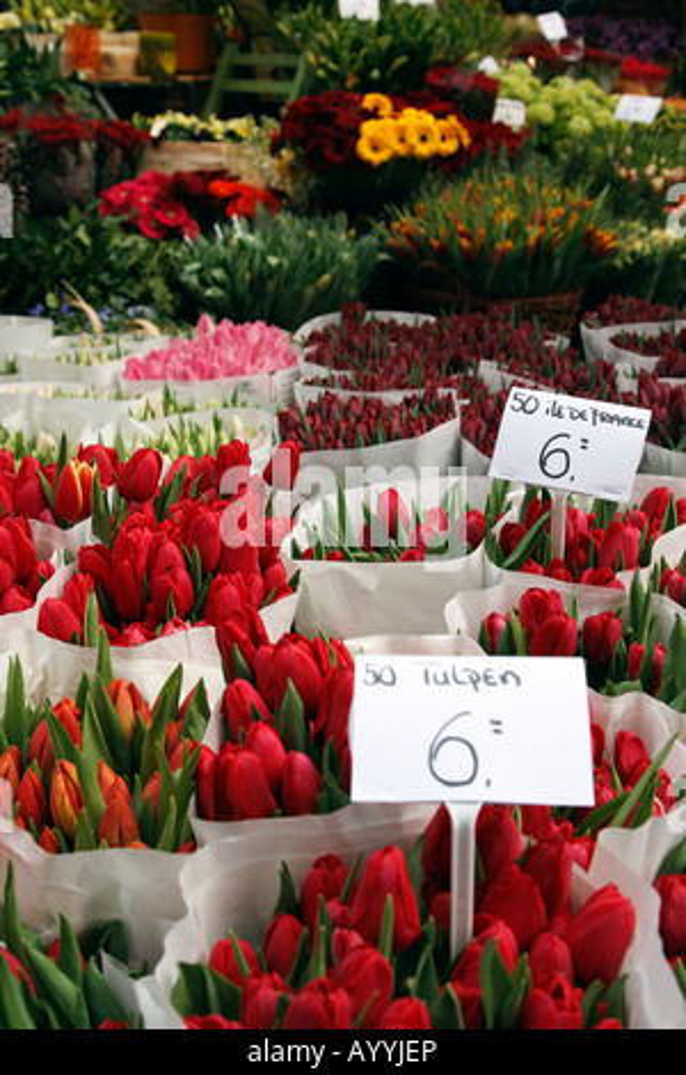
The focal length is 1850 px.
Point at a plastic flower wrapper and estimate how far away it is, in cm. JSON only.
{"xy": [394, 938], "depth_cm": 120.2}
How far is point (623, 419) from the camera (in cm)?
166.2
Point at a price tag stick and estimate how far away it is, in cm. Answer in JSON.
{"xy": [463, 872], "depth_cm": 118.5}
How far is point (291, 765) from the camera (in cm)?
130.9
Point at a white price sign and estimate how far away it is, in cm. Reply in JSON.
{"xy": [469, 730], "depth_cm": 119.9}
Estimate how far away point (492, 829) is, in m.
1.249
